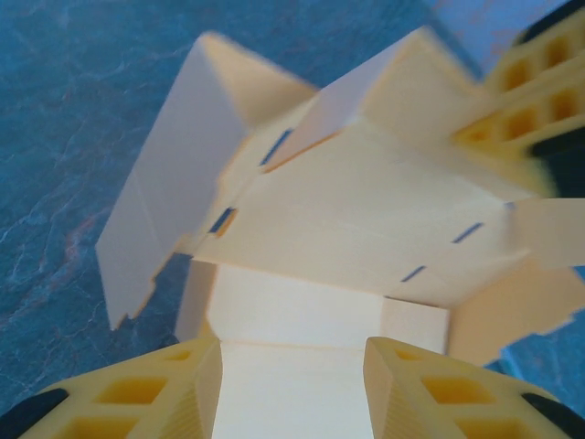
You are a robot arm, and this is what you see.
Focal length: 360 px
| range to the spot at pixel (103, 196) | 24 cm |
| measured depth of the spot at pixel (500, 371) | 30 cm |
| less depth (the spot at pixel (553, 103) vs the spot at pixel (403, 323)) | The spot at pixel (553, 103) |
| the spot at pixel (499, 104) camera depth | 12 cm |
| deeper of the spot at pixel (53, 147) and the spot at pixel (137, 98) | The spot at pixel (137, 98) |
